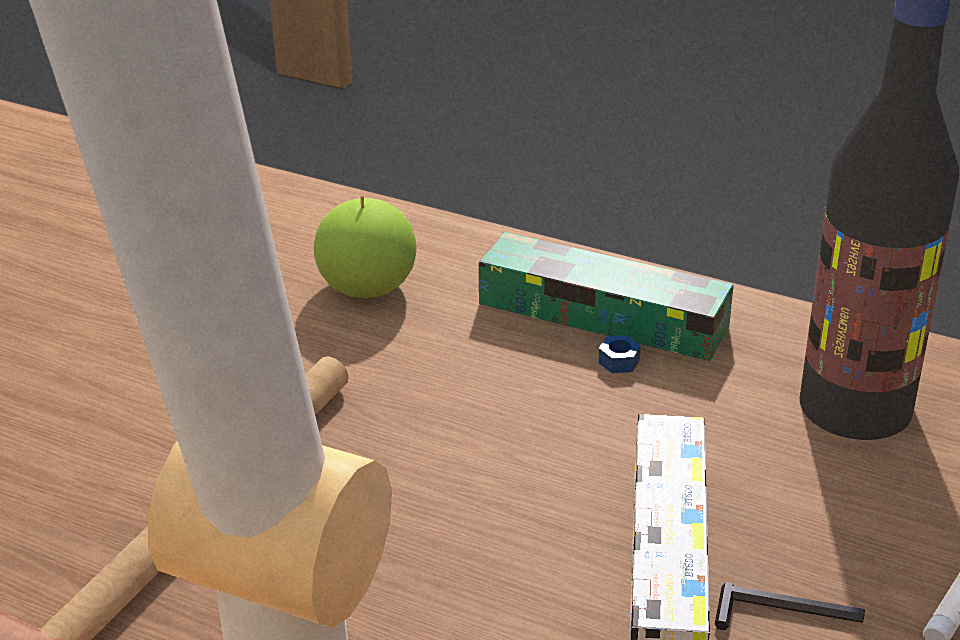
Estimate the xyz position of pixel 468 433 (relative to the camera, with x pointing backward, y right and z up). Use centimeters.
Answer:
(-103.5, -0.8, -7.6)

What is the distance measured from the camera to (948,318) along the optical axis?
275.2 centimetres

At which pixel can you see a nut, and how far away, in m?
(619, 354), 1.083 m

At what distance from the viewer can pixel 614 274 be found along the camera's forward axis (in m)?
1.121

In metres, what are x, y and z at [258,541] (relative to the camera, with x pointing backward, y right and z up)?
(-0.659, -0.094, -0.094)

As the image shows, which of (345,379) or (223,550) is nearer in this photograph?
(223,550)

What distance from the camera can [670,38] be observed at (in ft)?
12.181

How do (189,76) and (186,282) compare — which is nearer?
(189,76)

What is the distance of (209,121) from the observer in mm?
518

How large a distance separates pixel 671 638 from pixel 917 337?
0.280 meters

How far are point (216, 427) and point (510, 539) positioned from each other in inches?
14.70

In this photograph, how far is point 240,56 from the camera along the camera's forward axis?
143.81 inches

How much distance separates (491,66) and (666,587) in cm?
283.6

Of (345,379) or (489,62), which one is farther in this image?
(489,62)

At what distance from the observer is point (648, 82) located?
3523 mm

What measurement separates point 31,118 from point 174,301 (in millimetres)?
915

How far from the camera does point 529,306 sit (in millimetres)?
1139

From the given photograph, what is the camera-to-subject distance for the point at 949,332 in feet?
8.914
